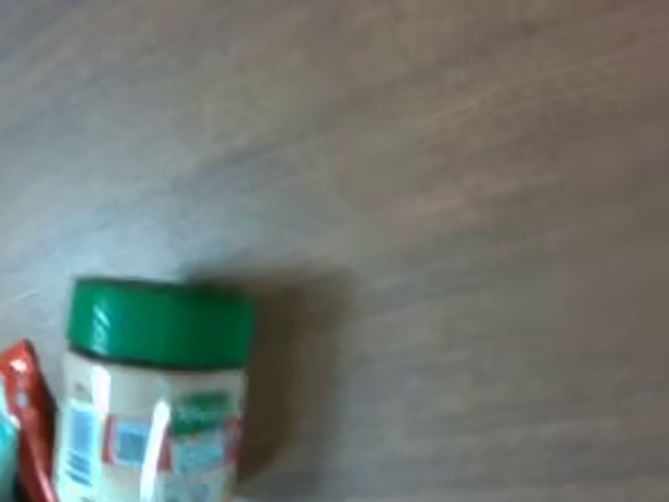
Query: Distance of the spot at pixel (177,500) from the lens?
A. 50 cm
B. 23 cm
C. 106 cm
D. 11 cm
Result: B
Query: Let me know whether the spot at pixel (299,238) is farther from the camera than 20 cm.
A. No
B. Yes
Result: B
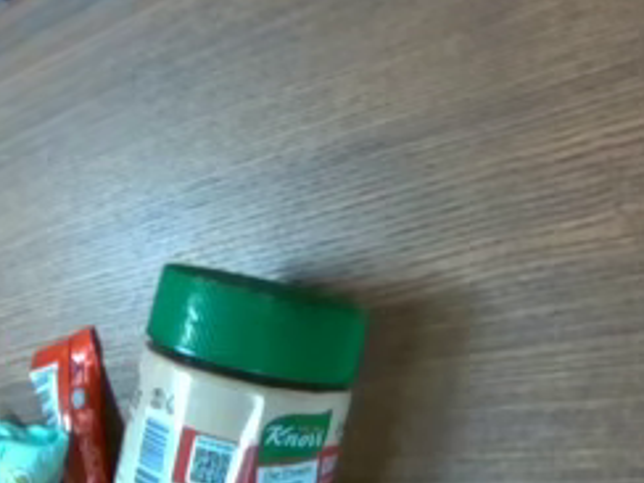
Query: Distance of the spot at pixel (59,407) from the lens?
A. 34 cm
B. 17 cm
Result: A
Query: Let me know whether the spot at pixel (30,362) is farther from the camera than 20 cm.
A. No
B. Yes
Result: B
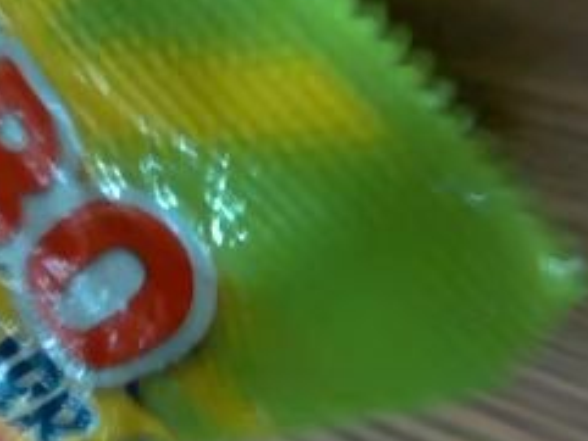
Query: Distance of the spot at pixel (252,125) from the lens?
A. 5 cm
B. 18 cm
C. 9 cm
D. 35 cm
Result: C
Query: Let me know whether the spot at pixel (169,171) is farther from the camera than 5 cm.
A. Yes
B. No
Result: A
